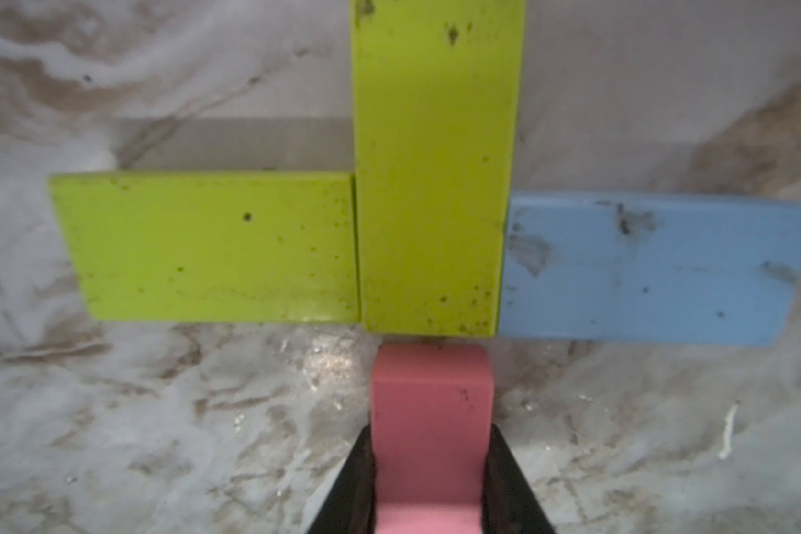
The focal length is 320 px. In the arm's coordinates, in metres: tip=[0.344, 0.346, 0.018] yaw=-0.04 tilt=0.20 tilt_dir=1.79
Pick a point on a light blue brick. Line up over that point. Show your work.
Light blue brick: at (653, 267)
Where the gripper would land: (433, 443)
Gap right in the picture ≈ 0.045 m
Gap up in the picture ≈ 0.056 m
Picture right, in the arm's axes = (cos(yaw), sin(yaw)) = (cos(-0.04), sin(-0.04)) = (0.999, -0.040)
Picture up, in the arm's axes = (-sin(yaw), cos(yaw)) = (0.040, 0.999)
Move = gap right * picture right + gap up * picture up = 0.045 * (0.999, -0.040) + 0.056 * (0.040, 0.999) = (0.047, 0.054) m
Goal = tip + move = (0.344, 0.346) + (0.047, 0.054) = (0.391, 0.400) m
Distance to move = sqrt(0.047^2 + 0.054^2) = 0.072 m
Lined up to begin with (within 0.02 m)? 0.072 >= 0.02, so no
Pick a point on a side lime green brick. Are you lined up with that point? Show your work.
Side lime green brick: at (212, 248)
Where the gripper would land: (433, 443)
Gap right in the picture ≈ -0.045 m
Gap up in the picture ≈ 0.058 m
Picture right, in the arm's axes = (cos(yaw), sin(yaw)) = (cos(-0.04), sin(-0.04)) = (0.999, -0.040)
Picture up, in the arm's axes = (-sin(yaw), cos(yaw)) = (0.040, 0.999)
Move = gap right * picture right + gap up * picture up = -0.045 * (0.999, -0.040) + 0.058 * (0.040, 0.999) = (-0.043, 0.060) m
Goal = tip + move = (0.344, 0.346) + (-0.043, 0.060) = (0.301, 0.406) m
Distance to move = sqrt((-0.043)^2 + 0.060^2) = 0.074 m
Lined up (within 0.02 m)? 0.074 >= 0.02, so no
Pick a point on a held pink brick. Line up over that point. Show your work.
Held pink brick: at (430, 413)
Where the gripper would land: (433, 443)
Gap right in the picture ≈ 0.000 m
Gap up in the picture ≈ 0.023 m
Picture right, in the arm's axes = (cos(yaw), sin(yaw)) = (cos(-0.04), sin(-0.04)) = (0.999, -0.040)
Picture up, in the arm's axes = (-sin(yaw), cos(yaw)) = (0.040, 0.999)
Move = gap right * picture right + gap up * picture up = 0.000 * (0.999, -0.040) + 0.023 * (0.040, 0.999) = (0.001, 0.023) m
Goal = tip + move = (0.344, 0.346) + (0.001, 0.023) = (0.345, 0.369) m
Distance to move = sqrt(0.001^2 + 0.023^2) = 0.023 m
Lined up to begin with (within 0.02 m)? 0.023 >= 0.02, so no
